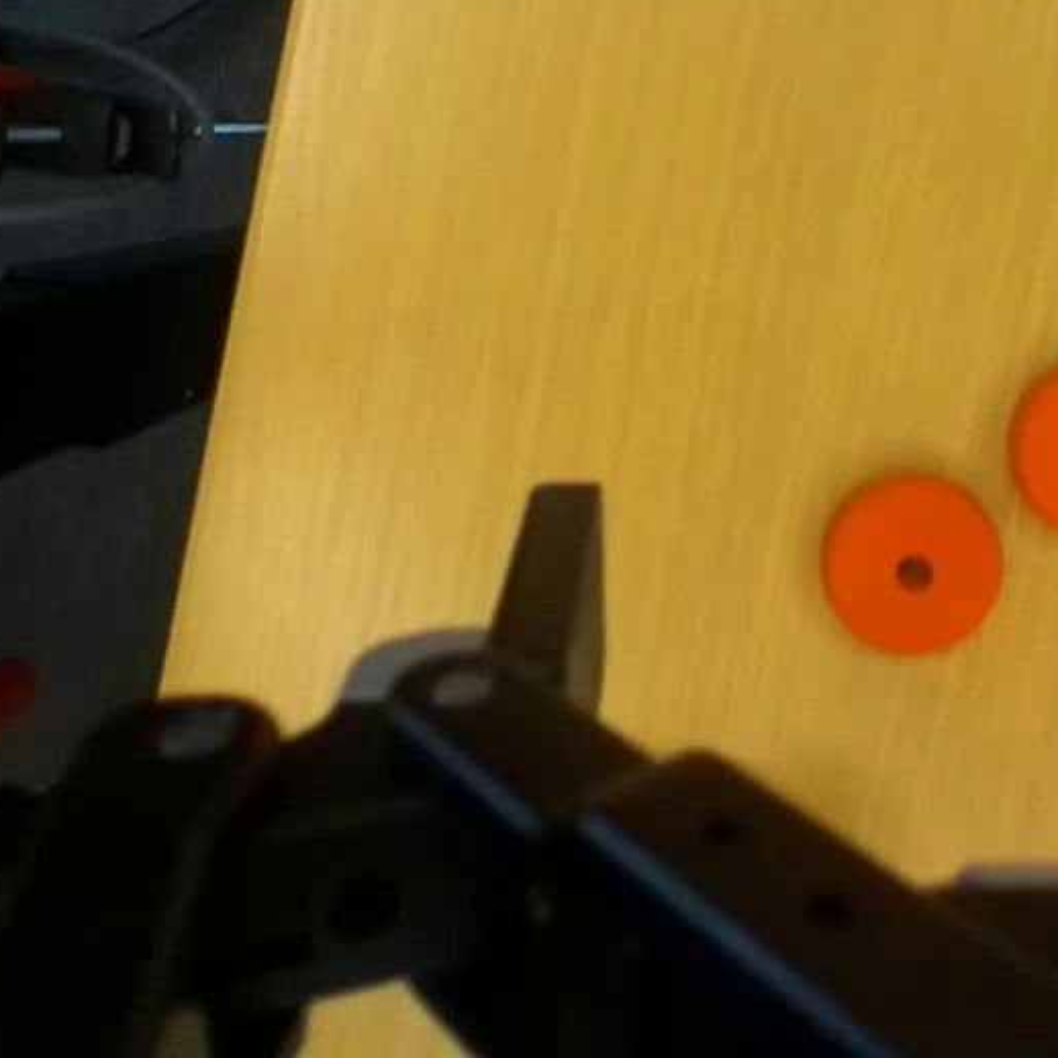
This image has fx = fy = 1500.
(1) Any idea how wide the orange disc near (x=916, y=544) is in centimetres? Just the number.
Solution: 3.6
(2) Estimate how far from the lens the orange disc near (x=916, y=544) is. (in centimetres) Just the number.
Solution: 30.5
